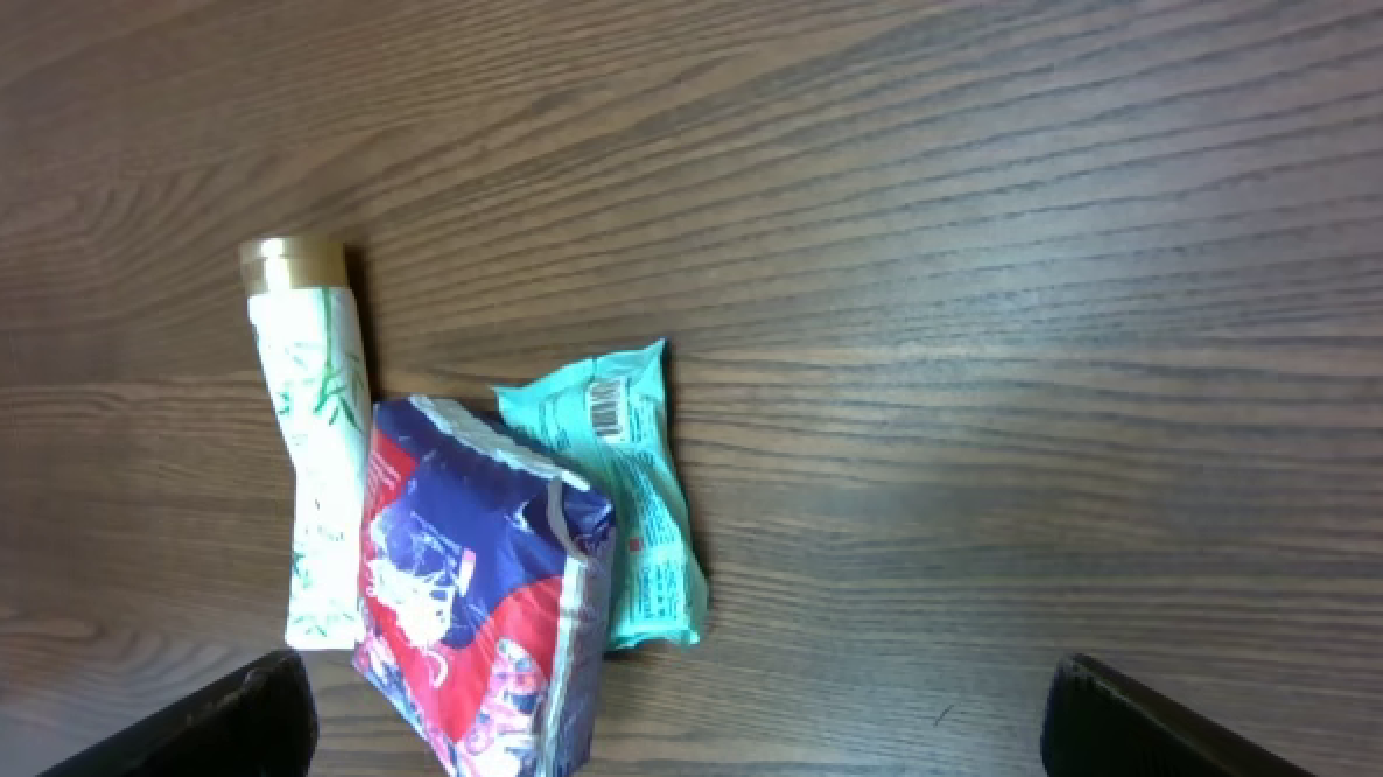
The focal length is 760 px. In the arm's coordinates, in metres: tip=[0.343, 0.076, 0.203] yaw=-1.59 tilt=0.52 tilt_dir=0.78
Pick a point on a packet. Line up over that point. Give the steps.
Packet: pixel (486, 535)
Where the gripper would land: (888, 472)
Offset right in the image ≈ -0.120 m
Offset up in the image ≈ -0.017 m
Image right, in the arm's axes = (cos(yaw), sin(yaw)) = (cos(-1.59), sin(-1.59)) = (-0.019, -1.000)
Image up, in the arm's axes = (-sin(yaw), cos(yaw)) = (1.000, -0.019)
Move = offset right * image right + offset up * image up = -0.120 * (-0.019, -1.000) + (-0.017) * (1.000, -0.019) = (-0.015, 0.120) m
New position = tip + move = (0.343, 0.076) + (-0.015, 0.120) = (0.328, 0.196) m
Distance to move = sqrt((-0.015)^2 + 0.120^2) = 0.121 m
Already lined up (within 0.02 m)? 0.121 >= 0.02, so no
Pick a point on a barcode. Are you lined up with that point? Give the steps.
Barcode: pixel (605, 393)
Where the gripper would land: (888, 472)
Offset right in the image ≈ -0.111 m
Offset up in the image ≈ 0.029 m
Image right, in the arm's axes = (cos(yaw), sin(yaw)) = (cos(-1.59), sin(-1.59)) = (-0.019, -1.000)
Image up, in the arm's axes = (-sin(yaw), cos(yaw)) = (1.000, -0.019)
Move = offset right * image right + offset up * image up = -0.111 * (-0.019, -1.000) + 0.029 * (1.000, -0.019) = (0.031, 0.110) m
New position = tip + move = (0.343, 0.076) + (0.031, 0.110) = (0.374, 0.186) m
Distance to move = sqrt(0.031^2 + 0.110^2) = 0.114 m
Lined up (within 0.02 m)? 0.114 >= 0.02, so no
